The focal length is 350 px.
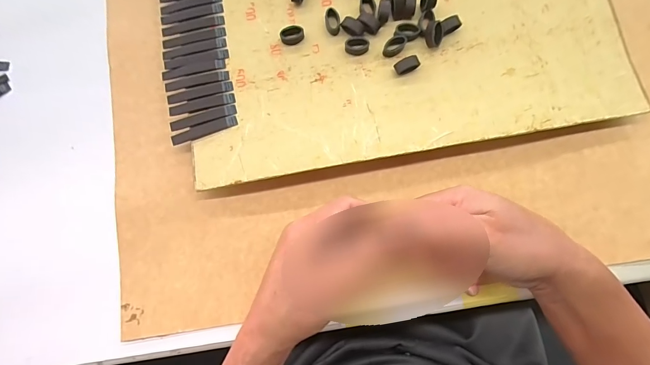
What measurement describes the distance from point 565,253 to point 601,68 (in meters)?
0.20

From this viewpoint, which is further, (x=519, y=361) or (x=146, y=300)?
(x=519, y=361)

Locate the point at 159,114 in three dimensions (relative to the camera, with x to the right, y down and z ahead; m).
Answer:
(-0.157, -0.064, 0.332)

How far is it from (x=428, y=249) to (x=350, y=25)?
204mm

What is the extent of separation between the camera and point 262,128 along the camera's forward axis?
12.16 inches

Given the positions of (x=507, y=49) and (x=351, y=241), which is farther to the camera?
(x=507, y=49)

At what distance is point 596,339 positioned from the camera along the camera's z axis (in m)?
0.25

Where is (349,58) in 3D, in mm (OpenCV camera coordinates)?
(22, -113, 319)

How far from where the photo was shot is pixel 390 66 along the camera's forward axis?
1.036 feet

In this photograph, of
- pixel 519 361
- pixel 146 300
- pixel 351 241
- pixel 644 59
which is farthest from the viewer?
pixel 519 361

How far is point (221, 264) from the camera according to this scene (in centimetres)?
31.0

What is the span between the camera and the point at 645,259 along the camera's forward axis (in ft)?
0.99

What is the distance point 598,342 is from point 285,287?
22.7 cm

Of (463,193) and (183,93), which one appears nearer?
(463,193)

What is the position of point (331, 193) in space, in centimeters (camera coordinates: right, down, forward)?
(0.6, 1.0, 31.9)

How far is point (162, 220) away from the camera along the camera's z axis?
0.32m

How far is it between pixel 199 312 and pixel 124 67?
241 millimetres

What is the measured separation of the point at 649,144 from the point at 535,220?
0.603 feet

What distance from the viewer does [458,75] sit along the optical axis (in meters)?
0.32

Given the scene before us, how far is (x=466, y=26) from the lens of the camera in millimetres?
324

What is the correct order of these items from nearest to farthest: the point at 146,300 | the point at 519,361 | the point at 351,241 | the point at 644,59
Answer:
the point at 351,241 < the point at 146,300 < the point at 644,59 < the point at 519,361

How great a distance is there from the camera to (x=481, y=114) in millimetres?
307

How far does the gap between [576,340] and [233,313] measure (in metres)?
0.27
